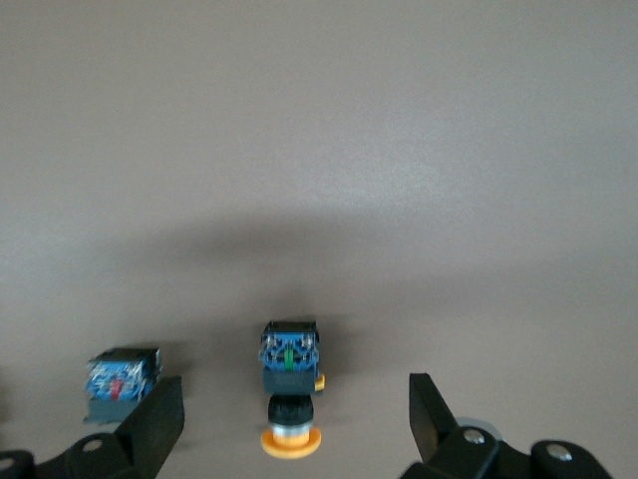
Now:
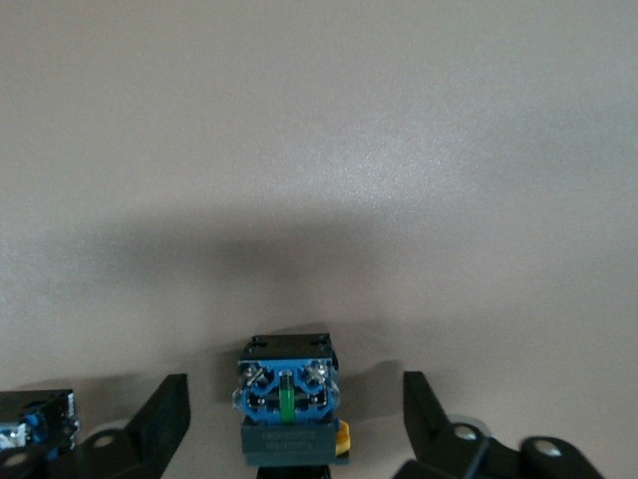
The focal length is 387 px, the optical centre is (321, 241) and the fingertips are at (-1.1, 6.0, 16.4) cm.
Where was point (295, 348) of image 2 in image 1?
[295, 328]
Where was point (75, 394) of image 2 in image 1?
[160, 351]
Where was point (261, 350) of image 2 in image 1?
[275, 329]
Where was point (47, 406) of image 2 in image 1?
[148, 356]
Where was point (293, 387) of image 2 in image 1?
[292, 350]
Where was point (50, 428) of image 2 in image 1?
[150, 368]
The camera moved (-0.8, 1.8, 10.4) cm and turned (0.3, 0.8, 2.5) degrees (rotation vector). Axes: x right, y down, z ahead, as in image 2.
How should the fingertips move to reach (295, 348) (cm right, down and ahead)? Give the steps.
Match in image 1: (295, 328)
Lens distortion: small
Corrected for the turn = (295, 328) rotated by (-0.3, -0.8, -2.5) degrees = (293, 331)
Shift in y = 331 - 348 = -17 px
Pixels from centre = 331 - 241 = 90 px
Depth = (focal length * move down - pixels from centre * move ahead) / shift = (387 * 1.8 - 90 * 10.4) / (-17) = (696.6 - 936) / (-17) = -239.4 / (-17) = 14.1 cm
Right of the camera = (x - centre x) * depth / focal length = (295 - 321) * 14.1 / 387 = -0.9 cm
Down from the camera = (y - centre y) * depth / focal length = (348 - 241) * 14.1 / 387 = 3.9 cm
Offset = (right, down, depth) - fingertips = (-0.9, 3.9, 14.1) - (-1.1, 6.0, 16.4) = (0.2, -2.1, -2.3) cm
Would closing now pinch that exact spot? no
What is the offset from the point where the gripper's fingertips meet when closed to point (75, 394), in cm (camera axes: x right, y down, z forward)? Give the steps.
Match in image 1: (160, 351)
Lens distortion: small
Corrected for the turn = (160, 351) rotated by (-0.3, -0.8, -2.5) degrees = (158, 361)
Shift in x = 158 - 75 = 83 px
Pixels from centre = 158 - 321 = -163 px
Depth = (focal length * move right - pixels from centre * move ahead) / shift = (387 * (-0.8) - (-163) * 10.4) / 83 = (-309.6 - (-1695.2)) / 83 = 1385.6 / 83 = 16.7 cm
Right of the camera ≈ -10.8 cm
Down from the camera ≈ 6.7 cm
Offset = (right, down, depth) - fingertips = (-10.8, 6.7, 16.7) - (-1.1, 6.0, 16.4) = (-9.7, 0.7, 0.3) cm
Would closing now pinch that exact spot? no
